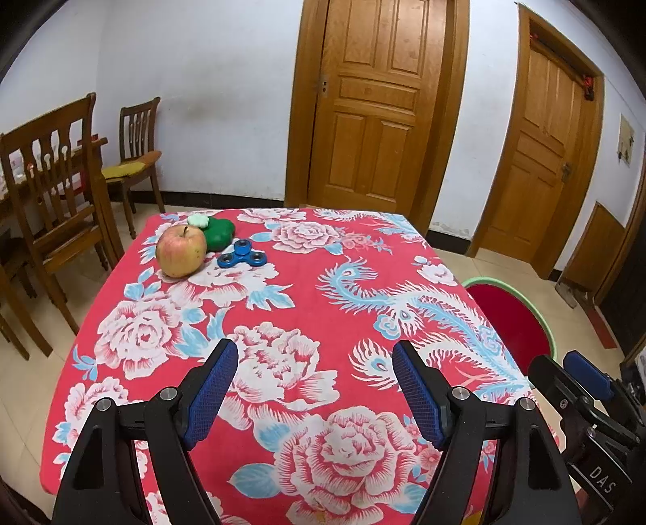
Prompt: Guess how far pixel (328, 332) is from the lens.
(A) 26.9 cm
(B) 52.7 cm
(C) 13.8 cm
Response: (A) 26.9 cm

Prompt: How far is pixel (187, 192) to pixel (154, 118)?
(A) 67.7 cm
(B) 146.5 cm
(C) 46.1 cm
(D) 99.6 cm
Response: (A) 67.7 cm

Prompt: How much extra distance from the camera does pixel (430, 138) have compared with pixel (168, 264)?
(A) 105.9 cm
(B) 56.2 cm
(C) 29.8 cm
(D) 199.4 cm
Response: (A) 105.9 cm

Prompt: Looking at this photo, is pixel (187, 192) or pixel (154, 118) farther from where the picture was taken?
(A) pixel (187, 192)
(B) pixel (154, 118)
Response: (A) pixel (187, 192)

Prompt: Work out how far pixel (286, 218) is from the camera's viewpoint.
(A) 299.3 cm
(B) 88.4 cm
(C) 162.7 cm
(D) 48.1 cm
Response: (D) 48.1 cm

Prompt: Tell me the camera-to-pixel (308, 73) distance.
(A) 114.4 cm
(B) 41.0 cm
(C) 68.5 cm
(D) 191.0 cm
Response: (A) 114.4 cm

